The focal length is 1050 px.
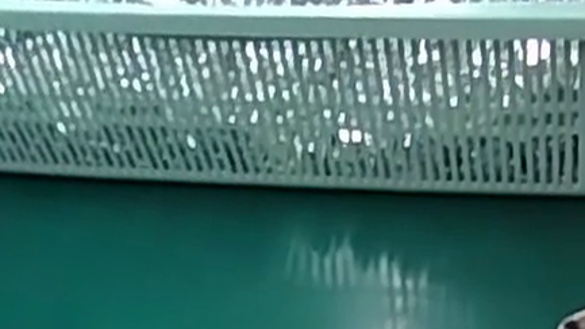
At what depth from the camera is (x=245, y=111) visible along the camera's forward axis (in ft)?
1.707

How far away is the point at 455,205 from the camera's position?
531mm

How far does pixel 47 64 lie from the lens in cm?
53.0

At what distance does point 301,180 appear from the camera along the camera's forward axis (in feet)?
1.791

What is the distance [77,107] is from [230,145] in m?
0.078

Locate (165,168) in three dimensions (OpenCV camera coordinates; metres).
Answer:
(-0.065, 0.002, 0.562)

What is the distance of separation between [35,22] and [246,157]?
11.9 cm

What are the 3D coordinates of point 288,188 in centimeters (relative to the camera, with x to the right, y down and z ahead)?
(-0.2, 1.3, 55.7)

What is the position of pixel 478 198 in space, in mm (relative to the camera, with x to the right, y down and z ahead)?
(94, 17, 527)

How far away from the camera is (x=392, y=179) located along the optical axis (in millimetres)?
525

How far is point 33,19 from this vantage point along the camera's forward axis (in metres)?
0.497

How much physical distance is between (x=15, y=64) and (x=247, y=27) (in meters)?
0.133

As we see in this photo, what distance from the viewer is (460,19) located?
0.430 meters

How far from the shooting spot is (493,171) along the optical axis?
50.5cm

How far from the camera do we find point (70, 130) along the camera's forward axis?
56.0 centimetres
